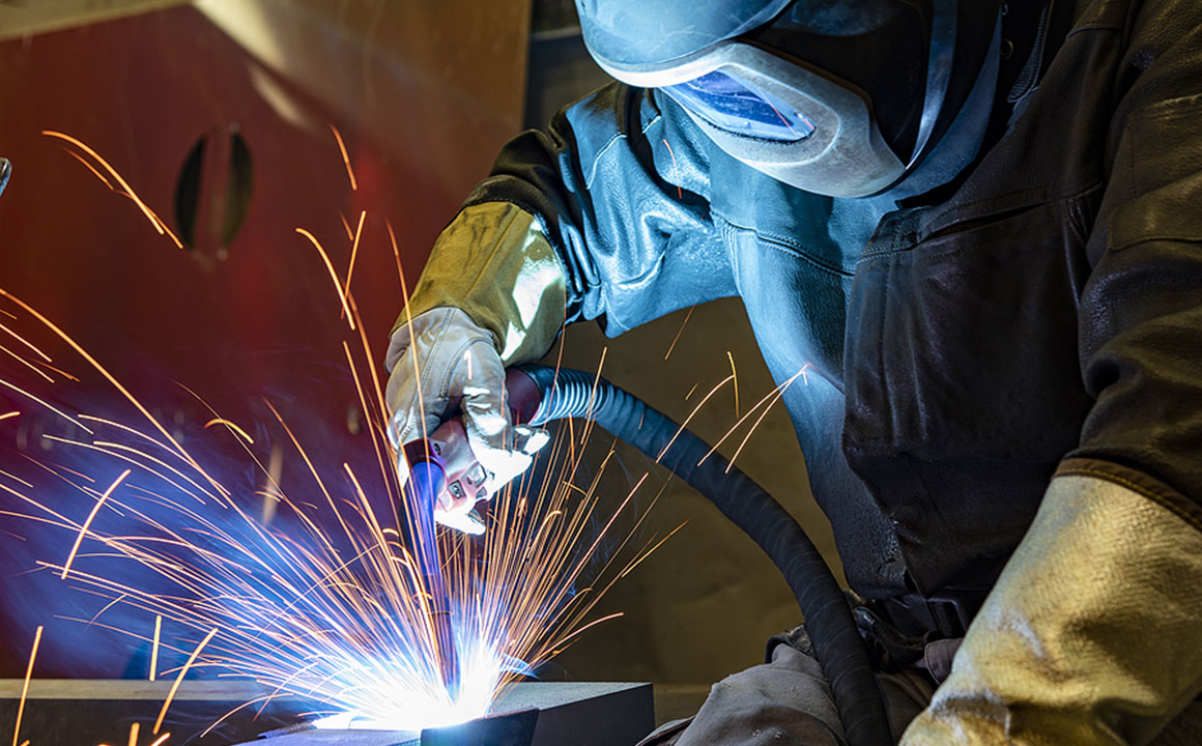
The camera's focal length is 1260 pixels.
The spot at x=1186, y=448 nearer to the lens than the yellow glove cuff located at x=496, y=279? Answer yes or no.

Yes.

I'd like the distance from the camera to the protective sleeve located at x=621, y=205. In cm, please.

About 112.3 centimetres.

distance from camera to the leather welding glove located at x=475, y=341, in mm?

About 1039 millimetres.

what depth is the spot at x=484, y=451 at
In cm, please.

About 102.5 centimetres.

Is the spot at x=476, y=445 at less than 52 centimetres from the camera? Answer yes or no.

No.

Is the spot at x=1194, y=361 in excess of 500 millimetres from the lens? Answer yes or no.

Yes.

